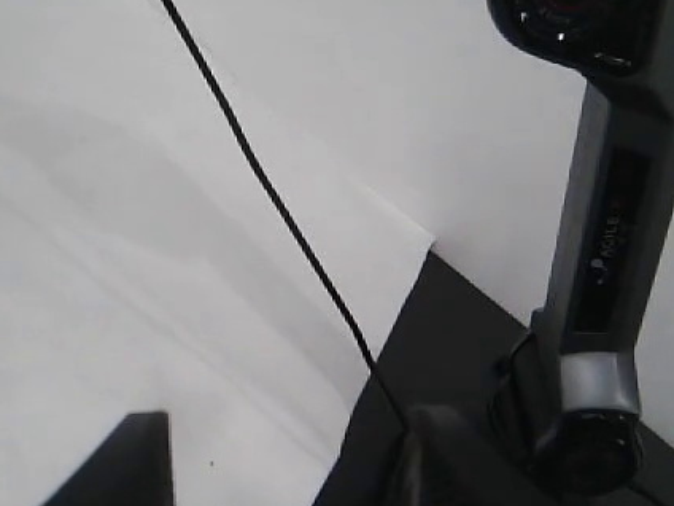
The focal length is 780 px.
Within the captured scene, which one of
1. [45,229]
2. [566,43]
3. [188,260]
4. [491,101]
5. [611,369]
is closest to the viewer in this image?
[566,43]

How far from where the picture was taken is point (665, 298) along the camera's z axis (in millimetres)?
718

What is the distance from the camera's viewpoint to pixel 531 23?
1.172 feet

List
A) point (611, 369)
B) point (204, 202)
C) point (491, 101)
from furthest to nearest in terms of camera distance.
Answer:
point (491, 101) → point (204, 202) → point (611, 369)

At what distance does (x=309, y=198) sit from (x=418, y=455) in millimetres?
667

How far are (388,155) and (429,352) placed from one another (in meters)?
0.225

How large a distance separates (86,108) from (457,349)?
1.302 ft

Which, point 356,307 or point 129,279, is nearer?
point 129,279

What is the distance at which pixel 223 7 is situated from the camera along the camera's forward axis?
0.822 meters

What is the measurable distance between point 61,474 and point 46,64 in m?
0.395

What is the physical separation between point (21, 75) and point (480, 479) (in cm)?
63.2

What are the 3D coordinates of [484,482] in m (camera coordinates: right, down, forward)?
(0.017, 0.027, 0.093)

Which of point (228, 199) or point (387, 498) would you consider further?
point (228, 199)

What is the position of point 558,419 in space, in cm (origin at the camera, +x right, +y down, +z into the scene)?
(12.2, 9.2, 44.6)

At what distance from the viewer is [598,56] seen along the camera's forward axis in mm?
362

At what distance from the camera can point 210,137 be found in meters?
0.745

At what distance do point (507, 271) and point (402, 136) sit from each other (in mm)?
178

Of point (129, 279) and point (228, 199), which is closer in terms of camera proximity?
point (129, 279)

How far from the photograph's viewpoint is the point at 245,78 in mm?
846

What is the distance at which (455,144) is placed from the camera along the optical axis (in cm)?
79.6

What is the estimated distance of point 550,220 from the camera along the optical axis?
2.607ft

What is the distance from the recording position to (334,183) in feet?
2.701

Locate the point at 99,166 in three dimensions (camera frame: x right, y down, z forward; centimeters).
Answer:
(-18.9, -6.9, 61.4)
